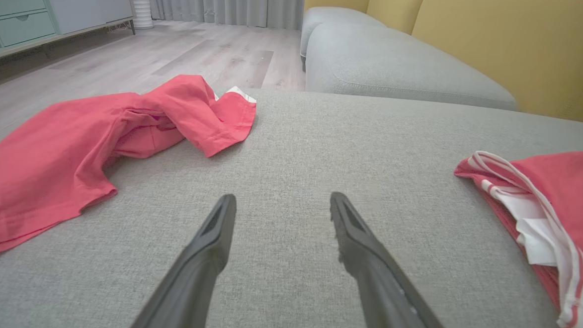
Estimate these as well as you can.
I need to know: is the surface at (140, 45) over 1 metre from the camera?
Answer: yes
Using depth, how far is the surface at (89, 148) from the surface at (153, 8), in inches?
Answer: 166.9 inches
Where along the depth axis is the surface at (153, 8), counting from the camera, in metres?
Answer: 3.392 metres
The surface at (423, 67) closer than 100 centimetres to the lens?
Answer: yes
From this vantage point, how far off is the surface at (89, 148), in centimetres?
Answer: 20.9 centimetres
